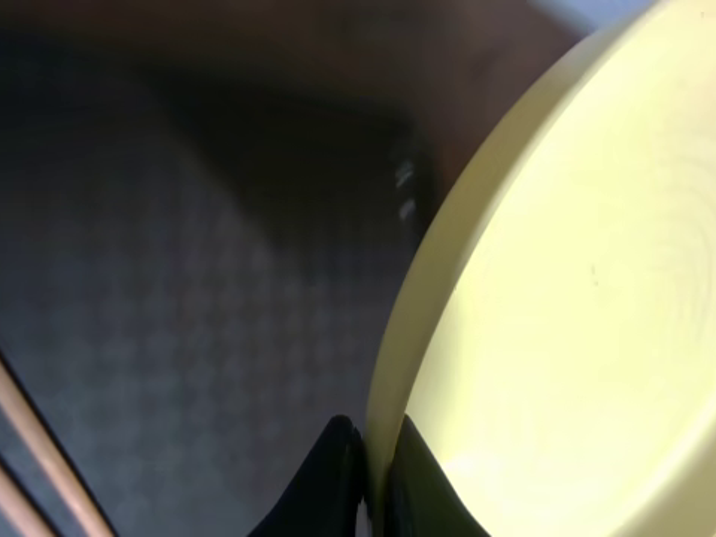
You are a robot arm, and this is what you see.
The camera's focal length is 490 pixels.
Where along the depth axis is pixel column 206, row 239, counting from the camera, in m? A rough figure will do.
I'd estimate 0.24 m.
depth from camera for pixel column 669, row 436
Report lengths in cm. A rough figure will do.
16 cm, roughly.
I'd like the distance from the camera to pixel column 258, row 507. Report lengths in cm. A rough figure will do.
25 cm, roughly.
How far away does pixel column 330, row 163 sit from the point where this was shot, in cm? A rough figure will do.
Roughly 29 cm from the viewpoint.
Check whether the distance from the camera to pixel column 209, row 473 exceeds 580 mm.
no
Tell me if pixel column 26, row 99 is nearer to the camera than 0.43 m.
yes
